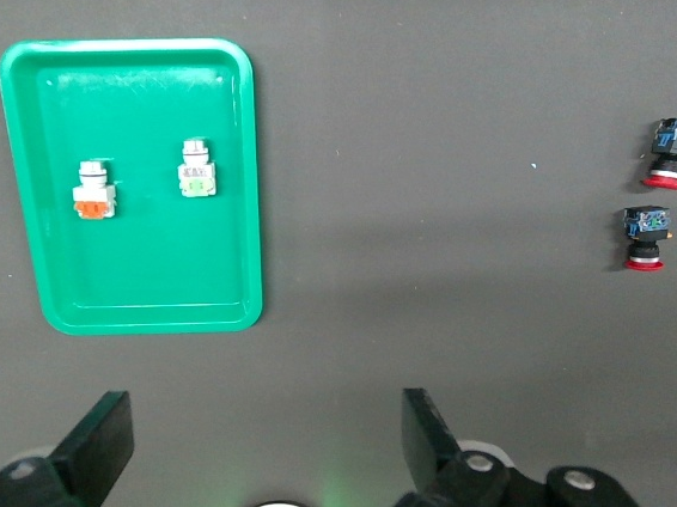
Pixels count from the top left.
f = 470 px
How far away from the viewer does the green tray at (x=165, y=267) sit? No need to be exact.
57 cm
Looking at the green tray at (x=165, y=267), how wide is it? No need to be exact.
26 cm
